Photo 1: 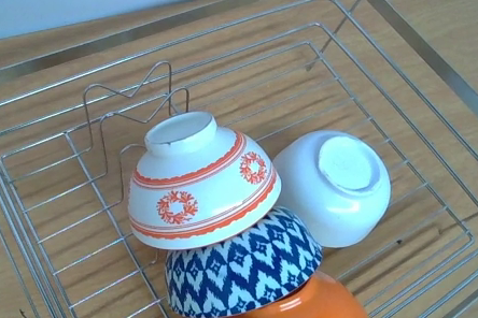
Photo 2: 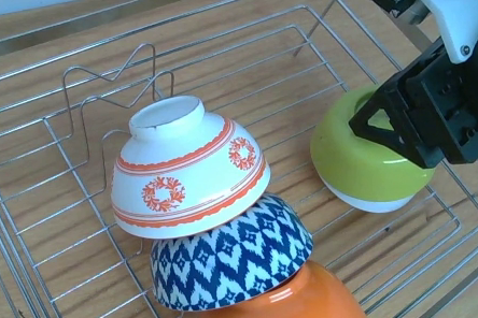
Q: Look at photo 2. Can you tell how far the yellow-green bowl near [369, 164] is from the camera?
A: approximately 336 millimetres
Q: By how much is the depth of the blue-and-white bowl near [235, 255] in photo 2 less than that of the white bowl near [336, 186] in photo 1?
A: 99 millimetres
